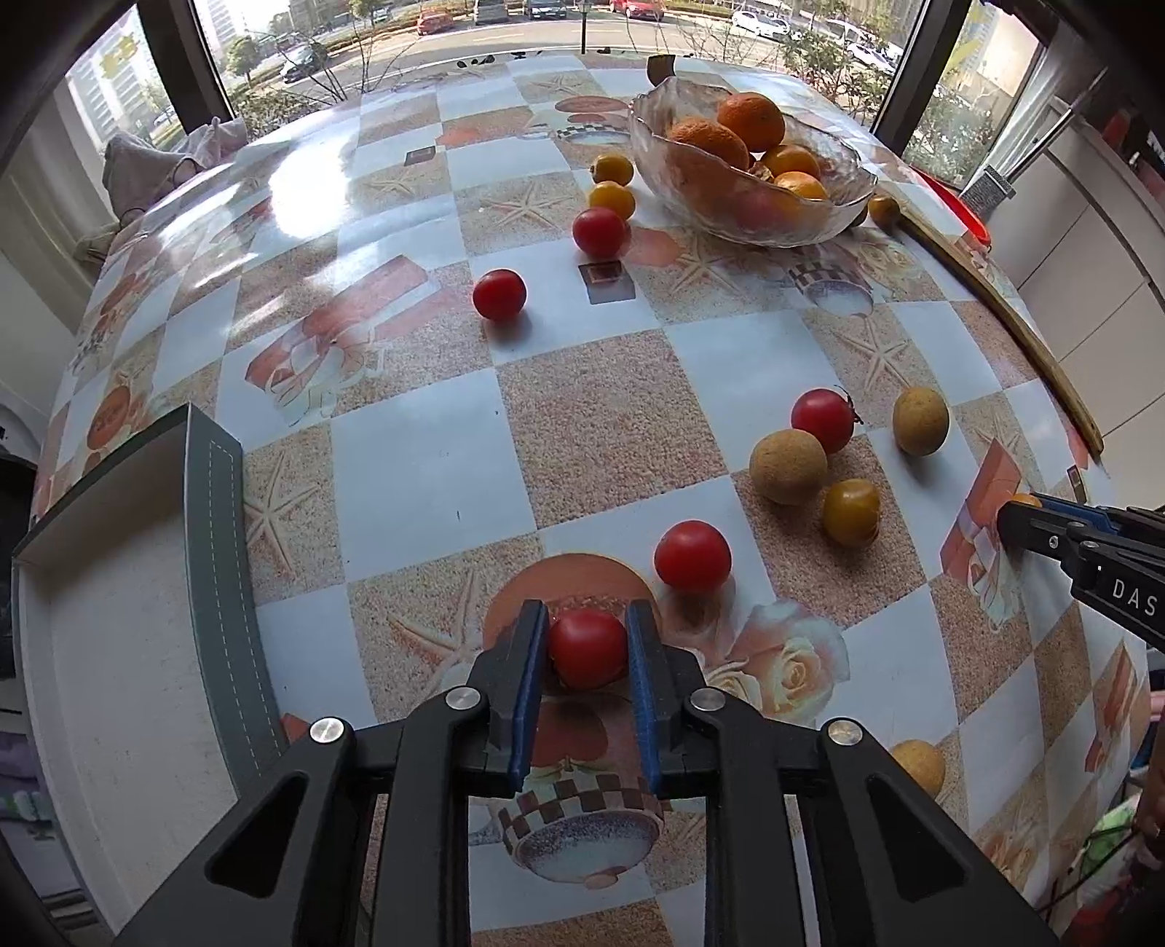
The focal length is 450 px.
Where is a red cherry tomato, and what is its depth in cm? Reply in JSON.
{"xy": [693, 557], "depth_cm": 12.0}
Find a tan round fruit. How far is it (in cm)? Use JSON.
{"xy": [786, 465], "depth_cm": 12.7}
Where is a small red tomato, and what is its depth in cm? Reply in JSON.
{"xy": [499, 293], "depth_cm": 15.1}
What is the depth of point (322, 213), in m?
0.193
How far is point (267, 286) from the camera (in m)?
0.174
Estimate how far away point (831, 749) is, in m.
0.061
